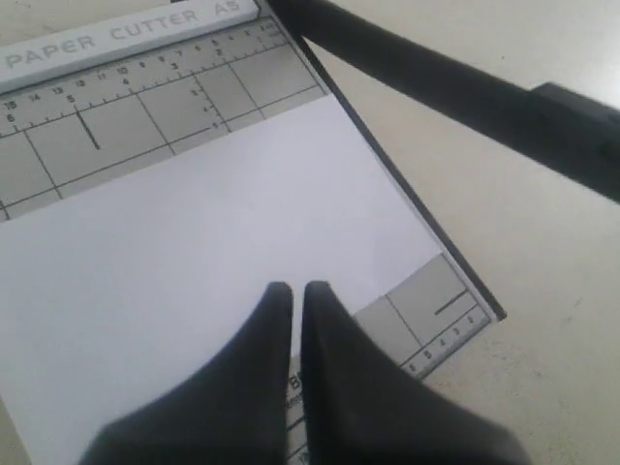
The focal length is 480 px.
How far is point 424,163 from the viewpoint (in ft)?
0.994

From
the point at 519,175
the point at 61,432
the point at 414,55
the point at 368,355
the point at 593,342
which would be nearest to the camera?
the point at 368,355

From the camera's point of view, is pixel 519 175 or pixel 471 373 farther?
pixel 519 175

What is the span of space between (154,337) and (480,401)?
17.0 centimetres

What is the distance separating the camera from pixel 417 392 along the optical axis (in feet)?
0.225

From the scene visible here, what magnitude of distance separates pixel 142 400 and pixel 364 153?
16.1 cm

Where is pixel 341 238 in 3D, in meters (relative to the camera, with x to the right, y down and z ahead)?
(0.017, 0.014, 0.237)

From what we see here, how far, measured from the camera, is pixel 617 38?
1.384ft

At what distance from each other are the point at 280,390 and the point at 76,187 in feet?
0.567

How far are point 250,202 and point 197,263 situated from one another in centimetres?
4.0

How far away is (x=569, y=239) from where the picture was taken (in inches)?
12.20

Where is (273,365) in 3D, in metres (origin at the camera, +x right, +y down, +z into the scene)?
(-0.006, 0.025, 0.076)

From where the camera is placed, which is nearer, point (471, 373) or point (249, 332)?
point (249, 332)

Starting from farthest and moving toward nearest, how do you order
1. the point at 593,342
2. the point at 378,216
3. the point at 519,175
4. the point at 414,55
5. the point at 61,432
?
the point at 519,175 > the point at 593,342 > the point at 378,216 > the point at 414,55 > the point at 61,432

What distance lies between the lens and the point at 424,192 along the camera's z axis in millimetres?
295

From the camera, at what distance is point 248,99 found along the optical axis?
0.254 m

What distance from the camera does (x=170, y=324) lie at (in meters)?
0.196

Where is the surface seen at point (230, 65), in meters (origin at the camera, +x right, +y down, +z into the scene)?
(-0.042, -0.079, 0.259)

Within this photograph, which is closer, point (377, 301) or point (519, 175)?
point (377, 301)

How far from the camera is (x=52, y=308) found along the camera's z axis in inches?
7.35

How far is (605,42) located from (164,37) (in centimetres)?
37.6

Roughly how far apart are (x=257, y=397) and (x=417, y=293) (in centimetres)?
18.3

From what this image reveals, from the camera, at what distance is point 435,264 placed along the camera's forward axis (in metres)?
0.247
